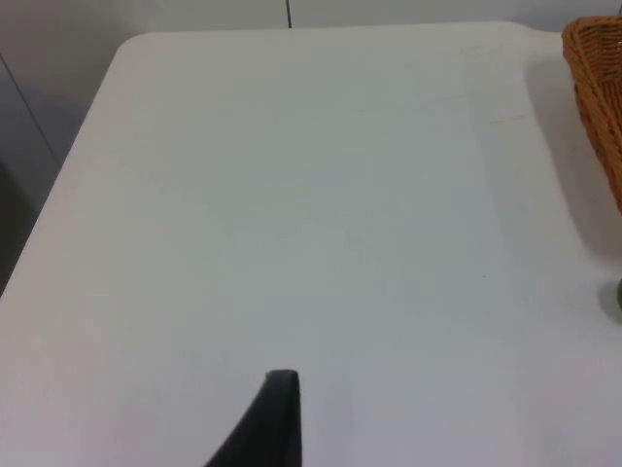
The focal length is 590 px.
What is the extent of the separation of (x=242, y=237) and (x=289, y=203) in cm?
5.7

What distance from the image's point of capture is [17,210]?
1.036m

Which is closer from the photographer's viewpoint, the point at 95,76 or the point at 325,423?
the point at 325,423

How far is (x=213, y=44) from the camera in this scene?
0.730 m

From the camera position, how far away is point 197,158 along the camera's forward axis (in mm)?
594

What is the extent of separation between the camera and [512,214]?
0.526 metres

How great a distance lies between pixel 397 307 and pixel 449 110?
257mm

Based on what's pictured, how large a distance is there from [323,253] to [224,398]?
0.489 feet

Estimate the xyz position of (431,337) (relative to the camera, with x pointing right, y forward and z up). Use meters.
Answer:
(0.088, 0.450, -0.070)

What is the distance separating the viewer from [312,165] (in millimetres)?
579

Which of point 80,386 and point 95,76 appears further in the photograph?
point 95,76

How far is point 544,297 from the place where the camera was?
18.43 inches

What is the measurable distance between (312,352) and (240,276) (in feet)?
0.310

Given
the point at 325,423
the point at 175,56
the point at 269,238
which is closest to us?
the point at 325,423

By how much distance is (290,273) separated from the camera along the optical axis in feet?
1.619

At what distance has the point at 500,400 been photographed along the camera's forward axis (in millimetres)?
413

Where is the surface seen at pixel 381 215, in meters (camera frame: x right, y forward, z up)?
(0.060, 0.532, 0.026)
